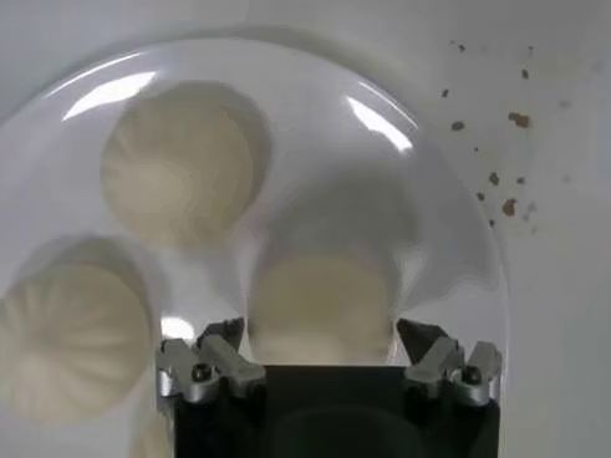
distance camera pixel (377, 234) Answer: 9.6 in.
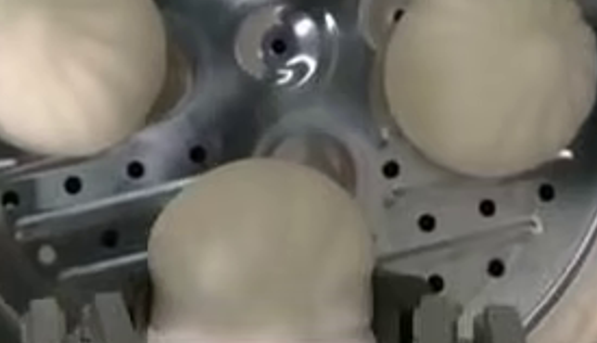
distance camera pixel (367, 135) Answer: 11.1 in.
